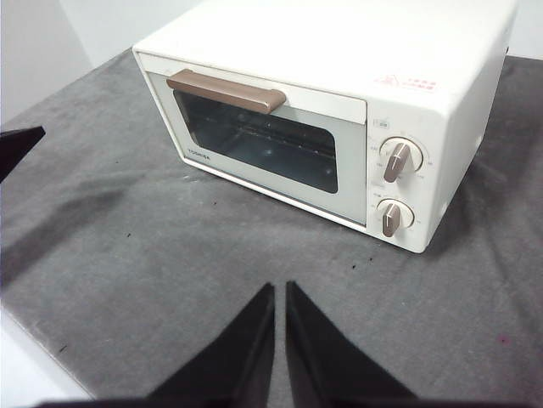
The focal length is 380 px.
the point at (502, 24) camera distance (mm)	348
nearest pick (the oven at pixel (339, 111), the point at (261, 209))	oven at pixel (339, 111)
true distance the point at (13, 81) to the point at (451, 54) (mm)	1337
viewer distance to the point at (218, 234) (mm)	495
sensor-to-point at (469, 229) distance (mm)	441
the point at (489, 140) camera range (mm)	534
